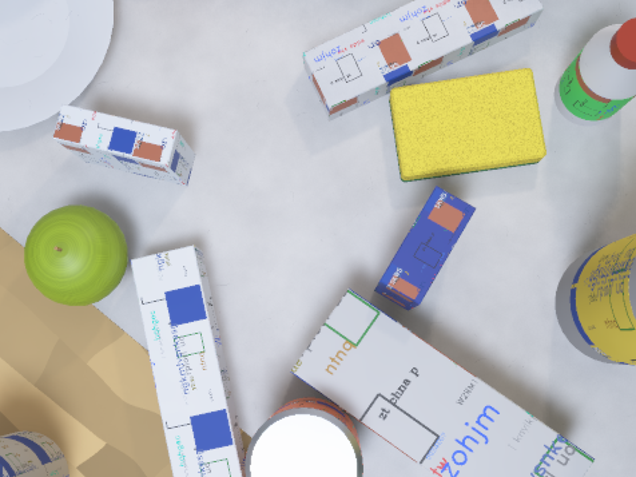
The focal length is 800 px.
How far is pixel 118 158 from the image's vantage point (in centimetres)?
57.9

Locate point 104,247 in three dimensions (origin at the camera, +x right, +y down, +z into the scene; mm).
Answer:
(-153, 7, 565)

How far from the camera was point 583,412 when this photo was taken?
60.0 centimetres

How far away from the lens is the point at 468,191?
624 mm

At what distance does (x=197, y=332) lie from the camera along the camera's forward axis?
576mm

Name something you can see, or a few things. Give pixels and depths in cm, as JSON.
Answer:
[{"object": "box", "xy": [422, 36], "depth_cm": 60.7}, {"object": "can", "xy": [305, 464], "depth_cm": 49.2}]

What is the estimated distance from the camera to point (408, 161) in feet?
1.981

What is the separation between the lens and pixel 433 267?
52.5 cm

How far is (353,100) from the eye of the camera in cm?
61.1

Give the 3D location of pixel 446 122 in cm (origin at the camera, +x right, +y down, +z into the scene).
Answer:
(9.6, -8.7, 60.7)

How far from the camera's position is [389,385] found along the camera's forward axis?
53.7 cm
